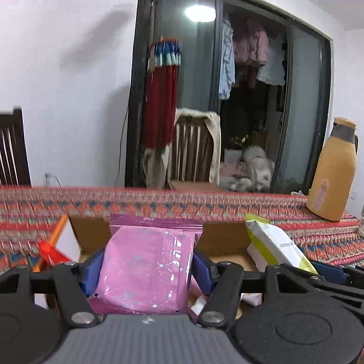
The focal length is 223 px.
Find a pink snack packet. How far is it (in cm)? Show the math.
Location: (149, 267)
Edges: (103, 259), (190, 275)
Apparent size = sqrt((190 - 103)**2 + (275 - 259)**2) = 88 px
Actual size ~ 5.3 cm
Distance = focal length * actual size / apparent size = 223 * 5.3 / 88 = 13.4 cm
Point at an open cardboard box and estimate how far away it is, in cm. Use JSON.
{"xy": [90, 235], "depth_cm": 33.3}
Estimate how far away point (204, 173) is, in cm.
167.0
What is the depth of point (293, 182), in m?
2.325
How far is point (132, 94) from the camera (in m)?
1.583
